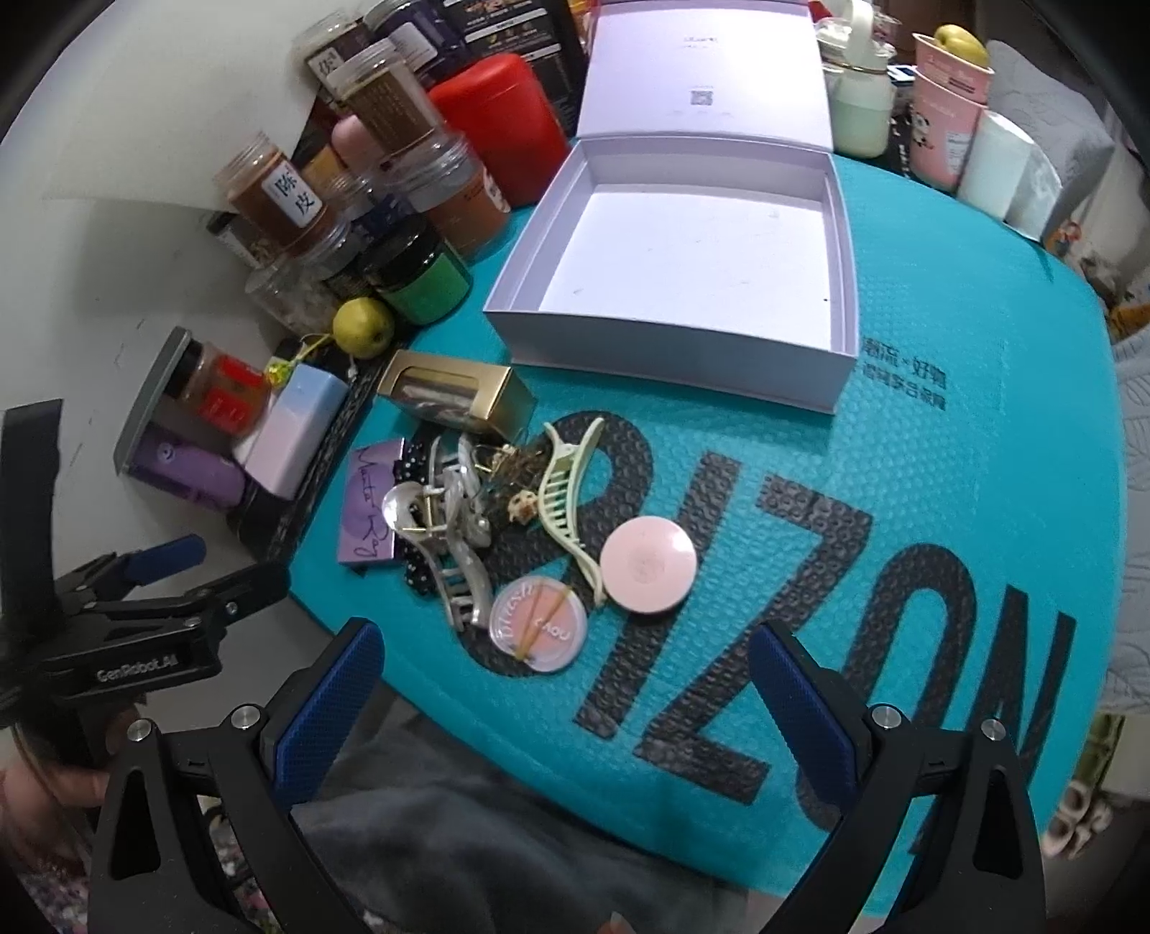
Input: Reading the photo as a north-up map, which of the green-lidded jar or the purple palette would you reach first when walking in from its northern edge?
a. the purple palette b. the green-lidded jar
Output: b
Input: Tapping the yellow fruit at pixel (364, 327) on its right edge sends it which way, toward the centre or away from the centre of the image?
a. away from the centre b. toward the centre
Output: a
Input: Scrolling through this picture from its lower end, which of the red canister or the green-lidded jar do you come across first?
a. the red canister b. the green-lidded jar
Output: b
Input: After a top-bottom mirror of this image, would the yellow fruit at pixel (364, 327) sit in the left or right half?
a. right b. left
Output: b
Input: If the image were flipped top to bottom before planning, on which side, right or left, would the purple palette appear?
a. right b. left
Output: b
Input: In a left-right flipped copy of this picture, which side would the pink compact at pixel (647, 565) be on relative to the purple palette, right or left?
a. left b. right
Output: a
